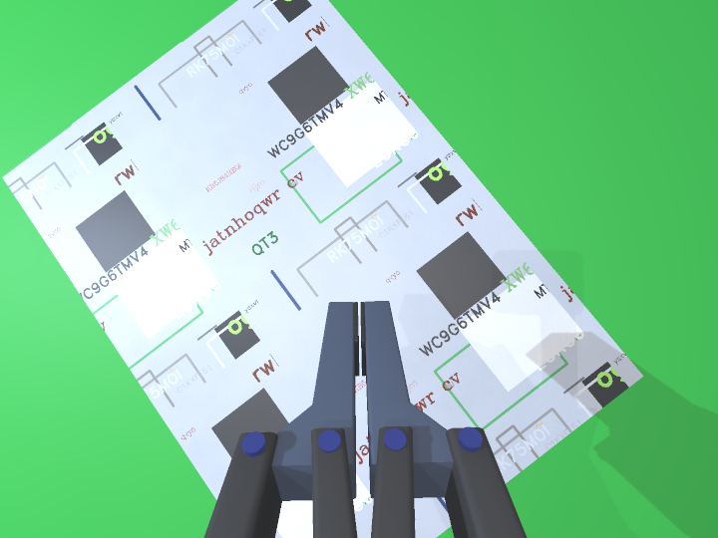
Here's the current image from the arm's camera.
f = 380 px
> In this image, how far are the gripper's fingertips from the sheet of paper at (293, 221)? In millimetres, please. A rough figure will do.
103 mm.
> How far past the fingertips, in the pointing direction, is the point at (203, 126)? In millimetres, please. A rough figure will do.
134 mm.
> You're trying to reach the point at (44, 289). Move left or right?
Left.
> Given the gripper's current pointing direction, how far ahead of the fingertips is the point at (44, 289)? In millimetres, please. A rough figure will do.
80 mm.
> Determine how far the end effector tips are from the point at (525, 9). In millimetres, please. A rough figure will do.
205 mm.
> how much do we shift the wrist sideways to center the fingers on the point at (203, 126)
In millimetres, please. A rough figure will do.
86 mm left.
